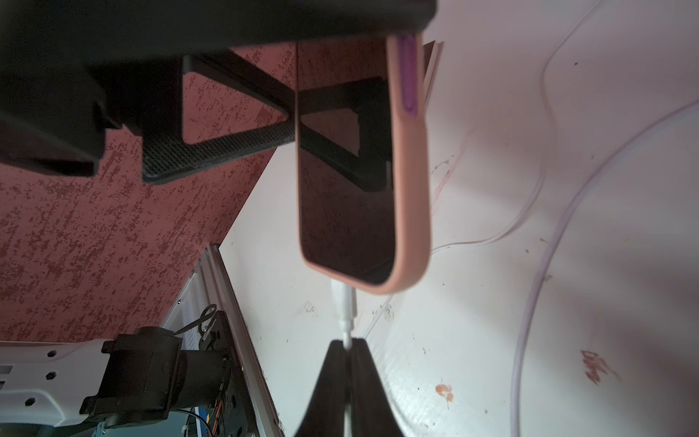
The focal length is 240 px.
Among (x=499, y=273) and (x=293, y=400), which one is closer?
(x=499, y=273)

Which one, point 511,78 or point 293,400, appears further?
point 293,400

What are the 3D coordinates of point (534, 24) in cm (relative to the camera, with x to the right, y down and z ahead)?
(19.3, -18.1, 24.9)

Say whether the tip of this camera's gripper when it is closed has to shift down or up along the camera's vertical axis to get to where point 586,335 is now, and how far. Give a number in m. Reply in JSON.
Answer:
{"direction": "down", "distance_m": 0.018}

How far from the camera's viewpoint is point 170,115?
0.108 meters

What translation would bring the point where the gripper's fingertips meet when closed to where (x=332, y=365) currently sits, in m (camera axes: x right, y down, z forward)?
(-0.005, -0.005, -0.016)

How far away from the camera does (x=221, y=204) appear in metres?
0.602

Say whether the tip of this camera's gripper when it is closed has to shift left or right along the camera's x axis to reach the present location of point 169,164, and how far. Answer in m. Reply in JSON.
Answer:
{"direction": "left", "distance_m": 0.077}

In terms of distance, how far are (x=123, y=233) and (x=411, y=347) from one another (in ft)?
2.007

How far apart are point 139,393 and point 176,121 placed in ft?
0.965

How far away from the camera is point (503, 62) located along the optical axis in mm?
256

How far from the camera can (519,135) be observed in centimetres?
21.9

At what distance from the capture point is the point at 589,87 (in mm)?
197

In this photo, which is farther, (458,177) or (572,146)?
(458,177)

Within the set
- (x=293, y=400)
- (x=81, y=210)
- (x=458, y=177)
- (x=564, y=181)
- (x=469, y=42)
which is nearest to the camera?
(x=564, y=181)

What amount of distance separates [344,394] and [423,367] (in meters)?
0.162

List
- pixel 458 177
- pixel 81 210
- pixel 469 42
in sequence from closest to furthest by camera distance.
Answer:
1. pixel 458 177
2. pixel 469 42
3. pixel 81 210

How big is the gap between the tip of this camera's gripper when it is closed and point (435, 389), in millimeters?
141

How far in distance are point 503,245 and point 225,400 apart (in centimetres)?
38.1

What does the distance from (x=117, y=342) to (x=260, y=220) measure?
0.845ft

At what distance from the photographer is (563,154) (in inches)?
7.57

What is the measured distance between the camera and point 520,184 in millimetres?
204

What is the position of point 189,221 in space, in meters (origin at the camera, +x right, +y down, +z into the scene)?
(-0.366, 0.014, 0.577)

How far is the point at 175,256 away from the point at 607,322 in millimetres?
718

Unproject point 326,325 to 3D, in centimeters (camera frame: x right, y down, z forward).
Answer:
(-2.2, 11.8, 28.3)

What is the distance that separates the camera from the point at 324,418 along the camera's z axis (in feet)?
0.201

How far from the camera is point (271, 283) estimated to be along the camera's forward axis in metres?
0.381
